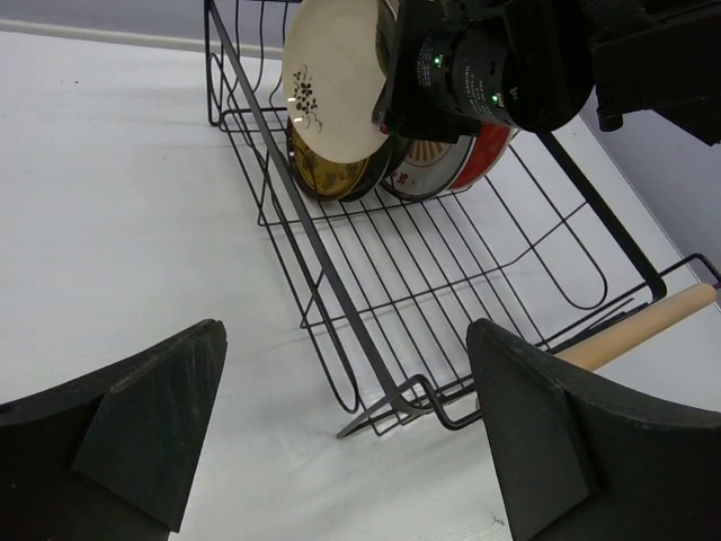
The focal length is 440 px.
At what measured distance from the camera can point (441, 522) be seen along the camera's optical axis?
38.1 centimetres

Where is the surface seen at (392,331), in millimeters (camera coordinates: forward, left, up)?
(457, -30, -57)

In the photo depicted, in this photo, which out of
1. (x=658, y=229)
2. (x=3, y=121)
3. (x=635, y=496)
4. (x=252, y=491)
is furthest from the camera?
(x=658, y=229)

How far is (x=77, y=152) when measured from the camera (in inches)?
17.22

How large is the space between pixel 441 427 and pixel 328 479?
122 millimetres

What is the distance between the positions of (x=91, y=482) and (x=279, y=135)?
1.691 ft

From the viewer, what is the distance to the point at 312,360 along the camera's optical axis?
0.41m

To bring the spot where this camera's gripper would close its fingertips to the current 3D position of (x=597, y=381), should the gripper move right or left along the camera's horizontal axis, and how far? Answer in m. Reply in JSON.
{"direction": "right", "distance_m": 0.054}

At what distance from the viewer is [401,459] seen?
396mm

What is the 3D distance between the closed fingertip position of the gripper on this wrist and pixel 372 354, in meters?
0.13

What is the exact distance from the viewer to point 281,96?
58.3cm

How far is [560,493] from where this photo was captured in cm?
8.3

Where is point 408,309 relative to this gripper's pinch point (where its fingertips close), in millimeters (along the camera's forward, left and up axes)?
(328, -54, -19)

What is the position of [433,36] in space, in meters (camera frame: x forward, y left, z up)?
(0.259, -0.041, 0.142)

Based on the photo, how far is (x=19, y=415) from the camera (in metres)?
0.07

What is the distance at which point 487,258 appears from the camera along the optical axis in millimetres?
557

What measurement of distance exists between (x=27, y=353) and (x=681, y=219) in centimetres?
93.6

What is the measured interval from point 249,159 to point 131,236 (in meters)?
0.16

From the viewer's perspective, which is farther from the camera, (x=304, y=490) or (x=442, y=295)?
(x=442, y=295)

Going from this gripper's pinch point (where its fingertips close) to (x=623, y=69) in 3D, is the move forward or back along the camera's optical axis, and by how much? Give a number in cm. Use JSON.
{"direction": "forward", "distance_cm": 2.6}

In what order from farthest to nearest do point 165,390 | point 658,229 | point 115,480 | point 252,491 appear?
point 658,229 → point 252,491 → point 165,390 → point 115,480

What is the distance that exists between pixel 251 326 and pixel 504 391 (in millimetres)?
327

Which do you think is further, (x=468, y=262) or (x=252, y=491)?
(x=468, y=262)

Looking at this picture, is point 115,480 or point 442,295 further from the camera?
point 442,295

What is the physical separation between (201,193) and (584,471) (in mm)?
458

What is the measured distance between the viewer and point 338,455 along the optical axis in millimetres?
379

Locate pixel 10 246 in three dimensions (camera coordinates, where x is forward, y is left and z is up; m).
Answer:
(0.372, 0.301, 0.026)
